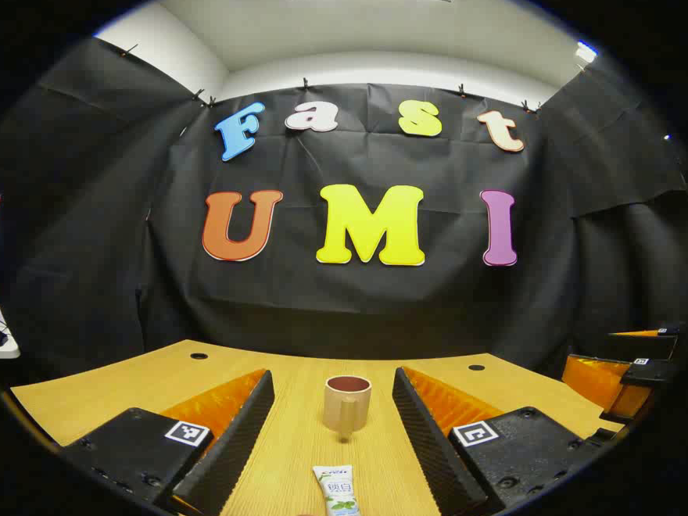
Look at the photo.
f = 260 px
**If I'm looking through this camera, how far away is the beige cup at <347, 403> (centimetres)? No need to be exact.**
28 cm

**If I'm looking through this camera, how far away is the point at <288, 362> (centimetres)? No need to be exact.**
60 cm

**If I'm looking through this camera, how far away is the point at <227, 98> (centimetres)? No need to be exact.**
84 cm

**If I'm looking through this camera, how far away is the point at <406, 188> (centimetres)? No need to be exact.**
80 cm

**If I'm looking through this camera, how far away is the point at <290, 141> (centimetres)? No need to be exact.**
82 cm

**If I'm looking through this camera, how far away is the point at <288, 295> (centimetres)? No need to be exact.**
73 cm

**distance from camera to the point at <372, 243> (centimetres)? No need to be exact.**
77 cm

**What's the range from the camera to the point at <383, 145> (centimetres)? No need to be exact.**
82 cm

